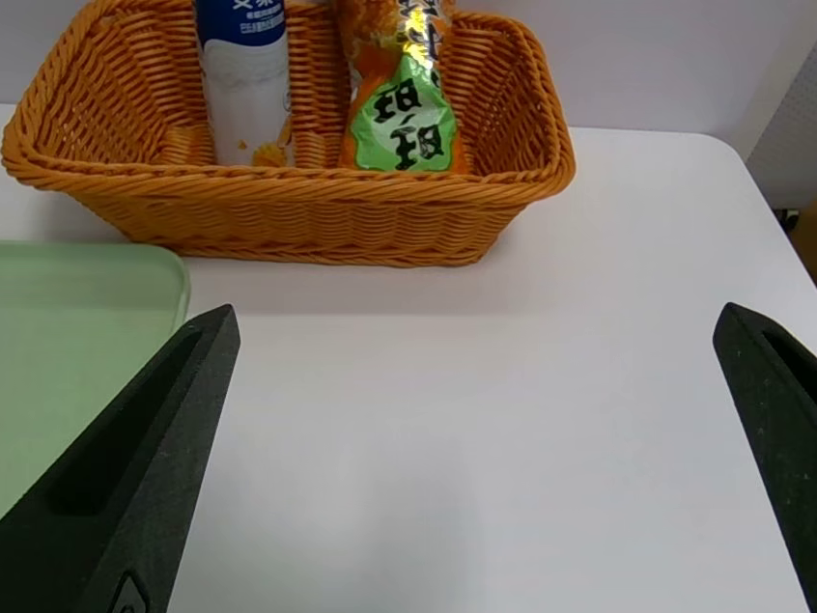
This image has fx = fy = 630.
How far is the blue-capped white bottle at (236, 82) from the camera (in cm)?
34.9
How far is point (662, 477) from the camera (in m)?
0.319
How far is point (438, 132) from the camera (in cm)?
36.1
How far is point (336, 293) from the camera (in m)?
0.382
